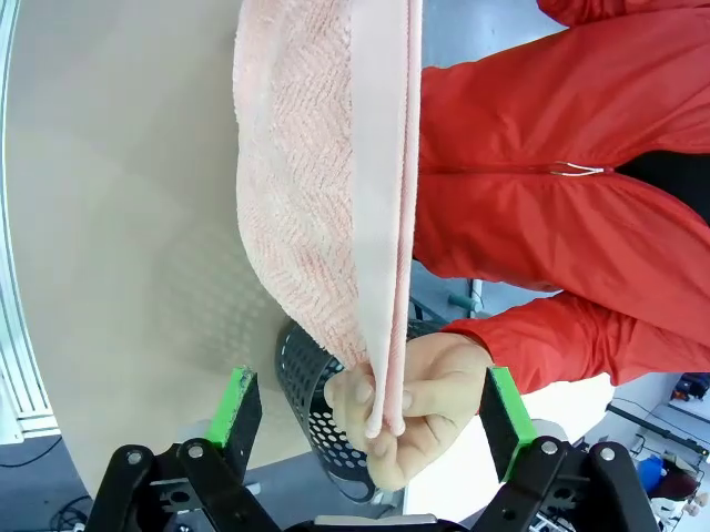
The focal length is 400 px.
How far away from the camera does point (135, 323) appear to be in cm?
52.3

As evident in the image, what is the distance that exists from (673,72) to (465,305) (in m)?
1.84

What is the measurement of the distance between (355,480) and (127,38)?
0.70m

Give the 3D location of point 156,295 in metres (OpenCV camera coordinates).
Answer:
(-0.288, 0.033, 0.533)

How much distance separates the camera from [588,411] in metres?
1.36

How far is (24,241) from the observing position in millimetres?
417

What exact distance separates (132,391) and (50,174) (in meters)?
0.34

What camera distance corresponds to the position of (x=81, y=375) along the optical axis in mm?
490

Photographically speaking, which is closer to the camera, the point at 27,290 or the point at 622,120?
the point at 622,120

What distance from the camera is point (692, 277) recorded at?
1.137 ft

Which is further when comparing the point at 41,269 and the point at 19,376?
the point at 19,376

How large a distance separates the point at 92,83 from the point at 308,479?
193.2 cm

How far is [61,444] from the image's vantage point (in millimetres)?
1245

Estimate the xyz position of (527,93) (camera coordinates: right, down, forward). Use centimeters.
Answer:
(22.4, -23.4, 45.7)

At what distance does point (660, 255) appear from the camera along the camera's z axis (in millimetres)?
373

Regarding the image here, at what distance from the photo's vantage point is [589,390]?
130.9cm

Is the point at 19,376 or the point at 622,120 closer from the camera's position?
the point at 622,120

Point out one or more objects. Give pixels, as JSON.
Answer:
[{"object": "towel", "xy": [334, 166]}]
